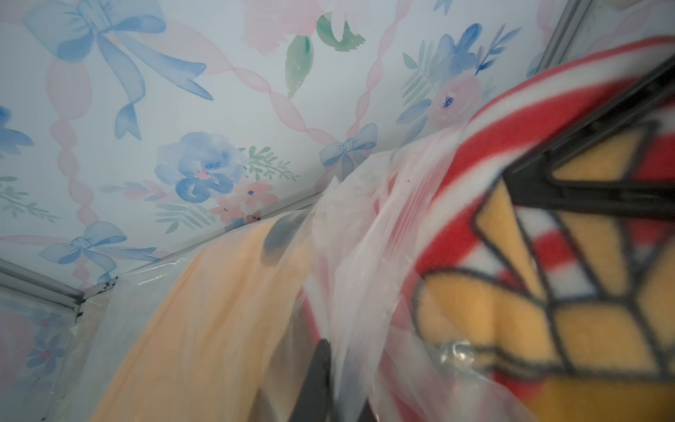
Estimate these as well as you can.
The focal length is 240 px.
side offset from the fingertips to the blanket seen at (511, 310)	9.2cm right
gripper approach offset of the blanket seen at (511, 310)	2.6cm
